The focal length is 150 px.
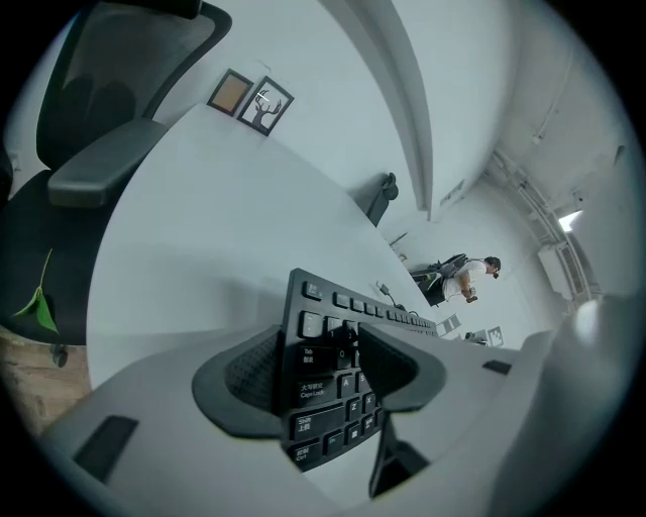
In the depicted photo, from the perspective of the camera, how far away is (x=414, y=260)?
2.612 metres

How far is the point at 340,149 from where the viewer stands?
0.735 metres

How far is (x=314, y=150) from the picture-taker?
67.7 centimetres

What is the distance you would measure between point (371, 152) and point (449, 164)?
99.1 centimetres

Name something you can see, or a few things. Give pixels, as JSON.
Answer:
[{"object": "keyboard", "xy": [332, 403]}, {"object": "person", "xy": [464, 278]}]

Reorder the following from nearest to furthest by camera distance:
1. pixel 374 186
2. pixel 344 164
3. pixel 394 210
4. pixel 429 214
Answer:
1. pixel 344 164
2. pixel 374 186
3. pixel 394 210
4. pixel 429 214

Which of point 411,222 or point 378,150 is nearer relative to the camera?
point 378,150

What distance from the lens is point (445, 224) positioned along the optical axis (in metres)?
2.323

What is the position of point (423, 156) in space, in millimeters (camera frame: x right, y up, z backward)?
(835, 830, -979)

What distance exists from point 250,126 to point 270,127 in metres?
0.078

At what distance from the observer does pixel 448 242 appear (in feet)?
7.488

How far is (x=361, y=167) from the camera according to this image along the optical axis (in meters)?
0.908

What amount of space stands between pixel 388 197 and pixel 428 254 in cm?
198.3

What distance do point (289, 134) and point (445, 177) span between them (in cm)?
167.8

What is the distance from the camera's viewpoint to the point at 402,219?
2001mm

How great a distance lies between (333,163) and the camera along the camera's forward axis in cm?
79.4

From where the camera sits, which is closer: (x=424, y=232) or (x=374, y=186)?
(x=374, y=186)

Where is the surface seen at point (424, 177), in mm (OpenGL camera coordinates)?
(1050, 817, -1282)
